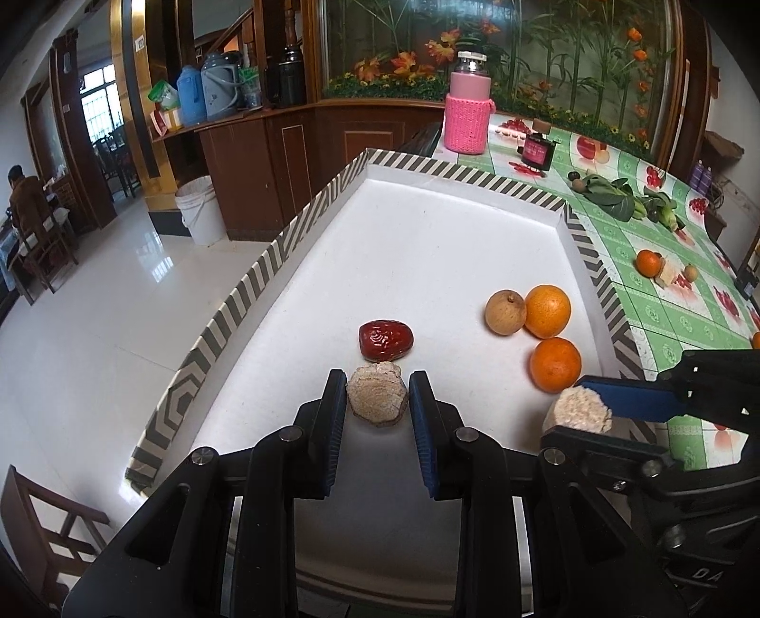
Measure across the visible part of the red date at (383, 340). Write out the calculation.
Actual span ~ 2.8 cm
Edge pixels: (359, 343), (413, 337)
Span in pixels = sqrt((413 - 359)**2 + (343 - 337)**2) = 54 px
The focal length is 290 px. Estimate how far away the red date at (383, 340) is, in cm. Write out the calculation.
Distance = focal length * actual span / span in pixels = 290 * 2.8 / 54 = 15.0 cm
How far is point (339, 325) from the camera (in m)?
0.167
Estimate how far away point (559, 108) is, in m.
0.910
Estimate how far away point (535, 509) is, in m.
0.057
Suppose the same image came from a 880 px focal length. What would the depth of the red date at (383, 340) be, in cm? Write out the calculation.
Distance = focal length * actual span / span in pixels = 880 * 2.8 / 54 = 45.6 cm
